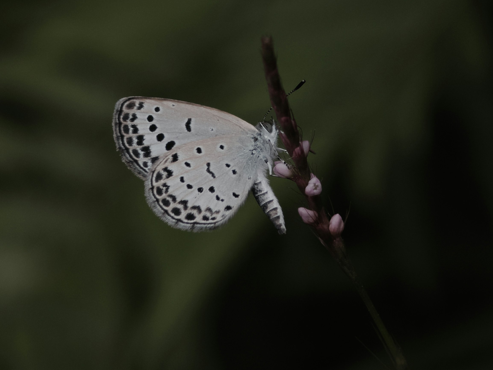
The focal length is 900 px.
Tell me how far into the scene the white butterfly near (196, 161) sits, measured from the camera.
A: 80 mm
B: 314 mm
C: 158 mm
A
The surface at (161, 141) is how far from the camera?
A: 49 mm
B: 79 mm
B
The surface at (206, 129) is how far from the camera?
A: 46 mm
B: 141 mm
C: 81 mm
C
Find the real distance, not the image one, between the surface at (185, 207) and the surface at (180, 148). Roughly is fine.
5 mm
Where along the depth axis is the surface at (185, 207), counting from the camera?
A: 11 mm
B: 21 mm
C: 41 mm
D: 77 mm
D
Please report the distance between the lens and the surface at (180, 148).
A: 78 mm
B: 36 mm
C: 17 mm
A
